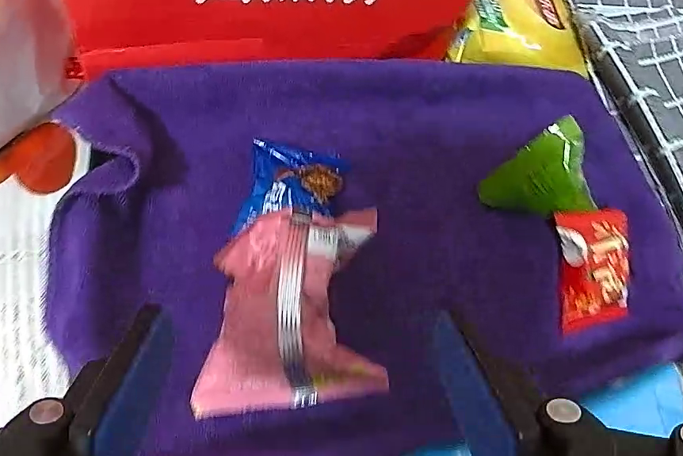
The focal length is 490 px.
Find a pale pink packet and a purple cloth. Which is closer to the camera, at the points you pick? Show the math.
Pale pink packet: pixel (275, 352), depth ≈ 17.8 cm
Purple cloth: pixel (139, 231), depth ≈ 23.3 cm
Comparison: 17.8 < 23.3
Closer: pale pink packet
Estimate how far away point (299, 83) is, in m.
0.274
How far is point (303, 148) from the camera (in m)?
0.276
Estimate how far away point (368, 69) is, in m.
0.279
